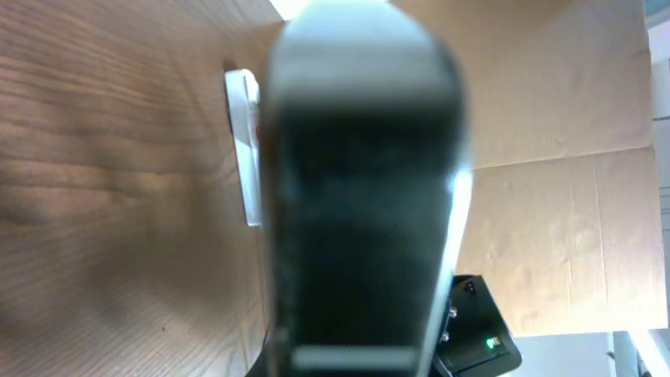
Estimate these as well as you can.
Input: I'd like the distance from the camera to the spot at pixel <599, 321>. [inches] Leave out the unit.
Output: 35.1
Input: I'd like the distance from the camera to the spot at pixel <495, 78>. [inches] Leave out the unit.
Output: 33.3
Input: I'd like the distance from the camera to the spot at pixel <633, 337>. [inches] Leave out the unit.
Output: 117.0
